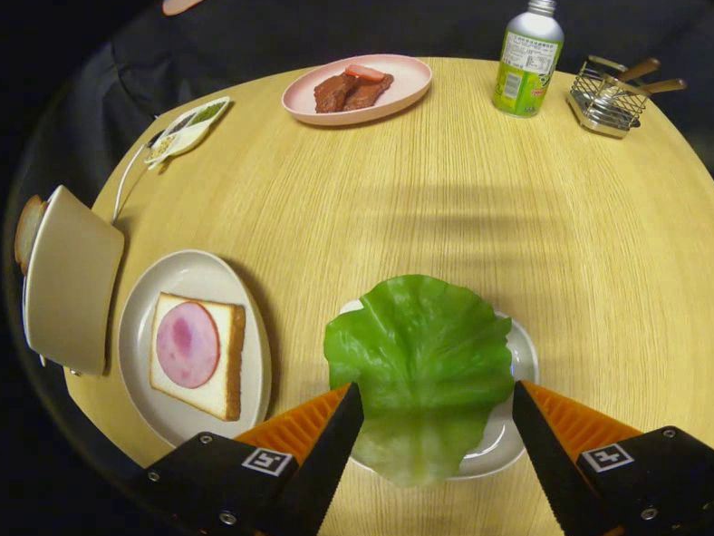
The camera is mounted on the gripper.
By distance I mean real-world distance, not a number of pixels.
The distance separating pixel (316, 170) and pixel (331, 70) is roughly 0.28 meters.
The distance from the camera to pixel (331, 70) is 0.40 meters.
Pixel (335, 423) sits 0.11 meters from the camera.
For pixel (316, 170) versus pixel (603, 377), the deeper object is pixel (316, 170).
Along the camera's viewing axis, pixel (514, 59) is 0.21 meters out.
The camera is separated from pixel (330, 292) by 0.24 meters.
